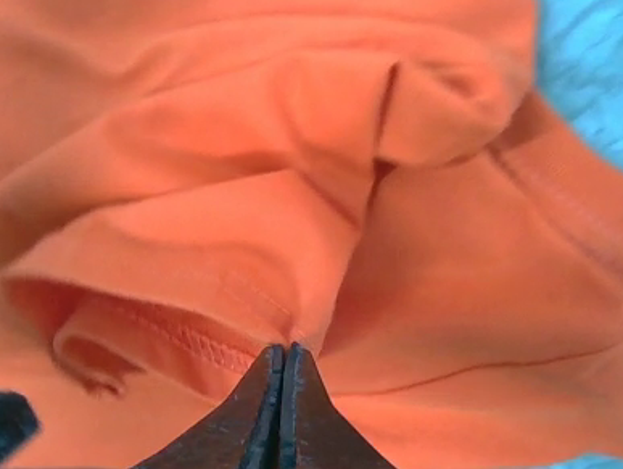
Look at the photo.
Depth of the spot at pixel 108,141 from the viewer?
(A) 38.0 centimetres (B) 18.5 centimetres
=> (B) 18.5 centimetres
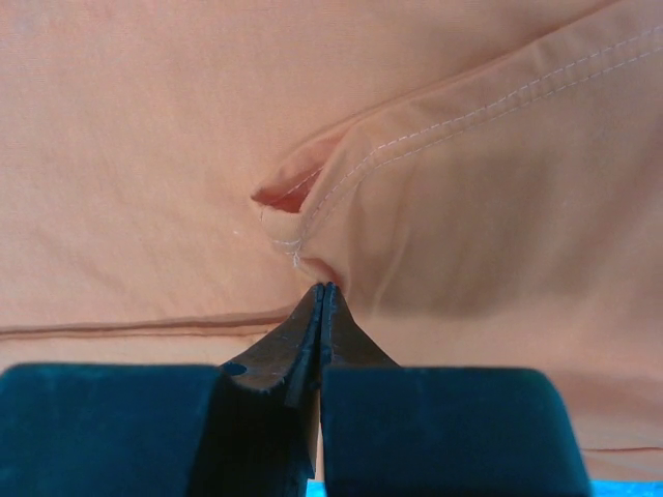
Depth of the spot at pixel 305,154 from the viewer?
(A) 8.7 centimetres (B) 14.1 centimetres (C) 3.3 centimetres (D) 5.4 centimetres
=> (B) 14.1 centimetres
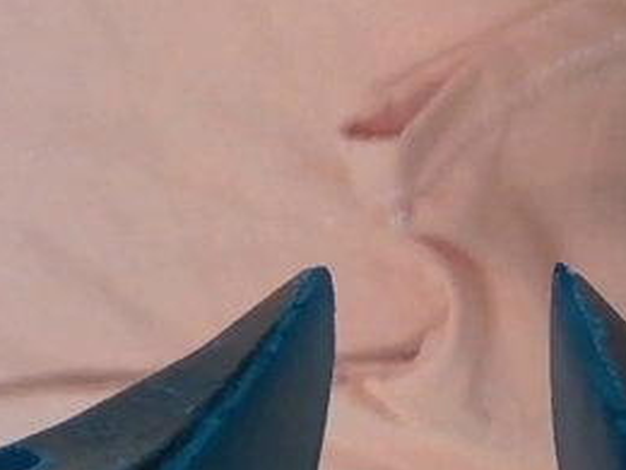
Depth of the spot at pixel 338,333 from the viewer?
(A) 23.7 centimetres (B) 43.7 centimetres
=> (A) 23.7 centimetres
